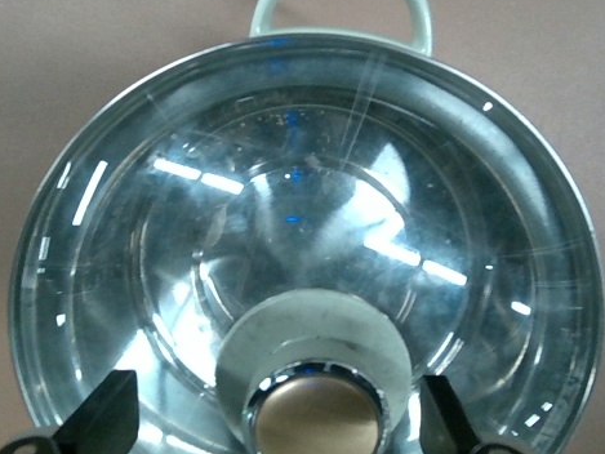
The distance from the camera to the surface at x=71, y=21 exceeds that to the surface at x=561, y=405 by 10 cm.
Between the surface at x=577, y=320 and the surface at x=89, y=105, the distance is 29 cm.
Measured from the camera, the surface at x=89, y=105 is 31 cm away.
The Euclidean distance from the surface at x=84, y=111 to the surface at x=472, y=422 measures 28 cm.
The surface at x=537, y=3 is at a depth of 30 cm.
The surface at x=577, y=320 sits 20 cm from the camera.
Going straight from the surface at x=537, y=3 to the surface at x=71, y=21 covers 28 cm.
